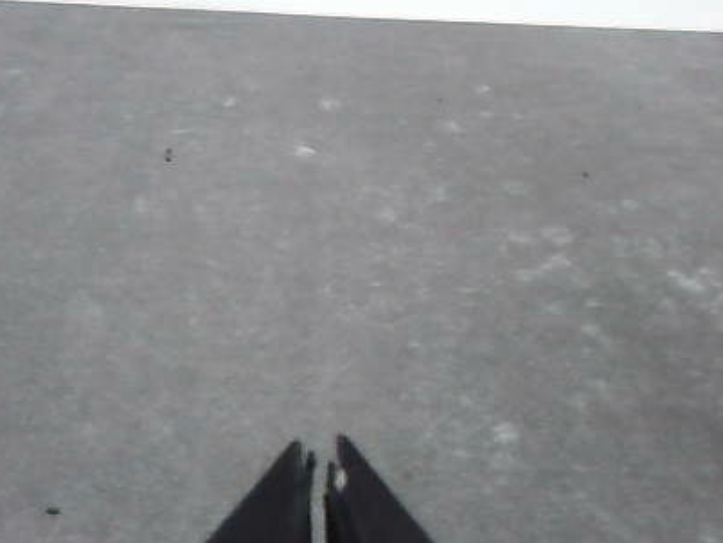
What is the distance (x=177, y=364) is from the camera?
30.7cm

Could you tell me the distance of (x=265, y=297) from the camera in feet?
1.147

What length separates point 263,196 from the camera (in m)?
0.424

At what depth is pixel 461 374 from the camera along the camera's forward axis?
31.7 cm

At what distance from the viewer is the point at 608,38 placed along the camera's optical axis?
70.0 centimetres

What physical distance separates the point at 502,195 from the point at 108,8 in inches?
16.03

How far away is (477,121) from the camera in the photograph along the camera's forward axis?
1.745 ft

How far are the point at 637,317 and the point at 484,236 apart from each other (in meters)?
0.084

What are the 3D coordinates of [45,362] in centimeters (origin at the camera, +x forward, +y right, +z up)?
(30.2, -11.8, -3.4)

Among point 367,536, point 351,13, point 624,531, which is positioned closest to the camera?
point 367,536

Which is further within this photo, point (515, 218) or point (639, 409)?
point (515, 218)

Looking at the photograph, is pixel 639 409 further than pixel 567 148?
No

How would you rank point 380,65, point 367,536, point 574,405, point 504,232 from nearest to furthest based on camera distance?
point 367,536
point 574,405
point 504,232
point 380,65

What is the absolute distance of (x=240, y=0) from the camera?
680 mm

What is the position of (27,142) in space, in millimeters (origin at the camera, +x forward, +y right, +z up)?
(452, -188, 73)

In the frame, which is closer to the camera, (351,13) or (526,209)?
(526,209)

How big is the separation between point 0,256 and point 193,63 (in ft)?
0.884

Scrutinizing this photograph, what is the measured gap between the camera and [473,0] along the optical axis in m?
0.695

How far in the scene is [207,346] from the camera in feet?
1.045

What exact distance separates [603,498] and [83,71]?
1.450 feet

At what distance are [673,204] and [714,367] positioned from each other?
0.470ft

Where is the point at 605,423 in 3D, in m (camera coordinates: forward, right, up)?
(0.302, 0.088, -0.055)

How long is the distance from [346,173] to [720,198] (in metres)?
0.205
